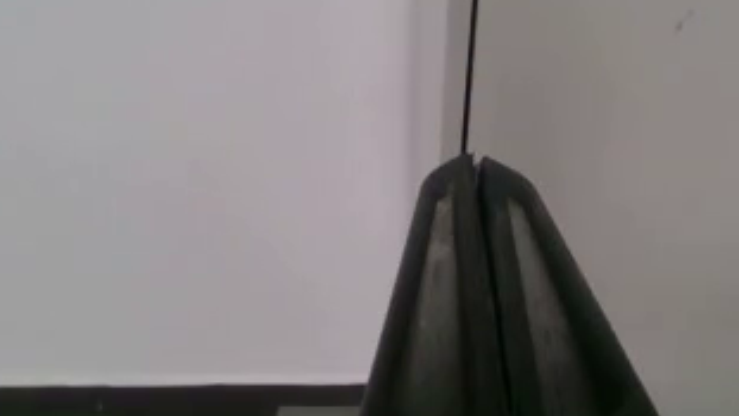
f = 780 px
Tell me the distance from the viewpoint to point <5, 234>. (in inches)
27.1

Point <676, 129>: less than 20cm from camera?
No

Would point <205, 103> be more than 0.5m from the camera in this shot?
Yes

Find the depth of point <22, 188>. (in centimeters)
65.6

